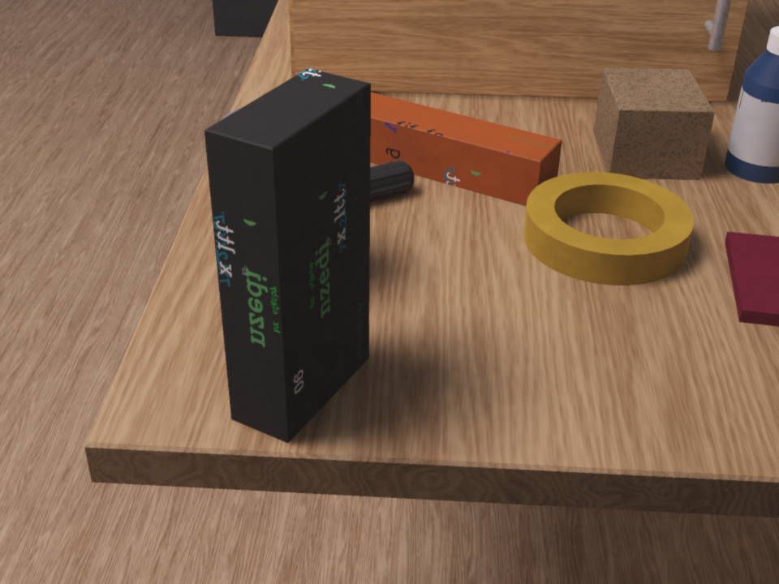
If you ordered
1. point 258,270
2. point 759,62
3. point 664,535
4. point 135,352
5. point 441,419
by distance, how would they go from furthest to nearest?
point 664,535, point 759,62, point 135,352, point 441,419, point 258,270

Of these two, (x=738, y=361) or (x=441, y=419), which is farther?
(x=738, y=361)

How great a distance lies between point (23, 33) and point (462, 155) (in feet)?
8.064

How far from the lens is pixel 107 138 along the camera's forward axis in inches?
92.49

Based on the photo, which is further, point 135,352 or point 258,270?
point 135,352

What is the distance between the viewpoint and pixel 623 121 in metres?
0.774

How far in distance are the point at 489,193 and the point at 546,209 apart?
7.2 centimetres

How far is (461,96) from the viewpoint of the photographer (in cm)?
92.6

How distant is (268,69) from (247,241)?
52.3cm

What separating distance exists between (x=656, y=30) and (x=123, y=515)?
950 millimetres

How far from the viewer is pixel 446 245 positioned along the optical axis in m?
0.716

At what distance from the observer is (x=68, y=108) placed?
8.135 ft

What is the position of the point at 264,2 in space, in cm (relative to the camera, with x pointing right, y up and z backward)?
(-34.6, 80.1, -282.7)

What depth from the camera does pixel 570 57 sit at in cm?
90.2

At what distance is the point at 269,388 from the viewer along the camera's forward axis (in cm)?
53.1

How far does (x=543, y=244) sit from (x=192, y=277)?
23.6 cm

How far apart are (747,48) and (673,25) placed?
0.195m

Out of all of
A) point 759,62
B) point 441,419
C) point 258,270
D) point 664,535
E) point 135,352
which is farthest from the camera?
point 664,535

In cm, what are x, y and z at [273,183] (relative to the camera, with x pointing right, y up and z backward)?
(-5.2, 4.8, -45.8)

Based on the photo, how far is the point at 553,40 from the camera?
0.894m

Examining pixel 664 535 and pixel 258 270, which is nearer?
pixel 258 270

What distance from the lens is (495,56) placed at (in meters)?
0.904

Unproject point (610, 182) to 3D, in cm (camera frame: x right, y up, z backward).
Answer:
(16.1, 7.9, -74.5)
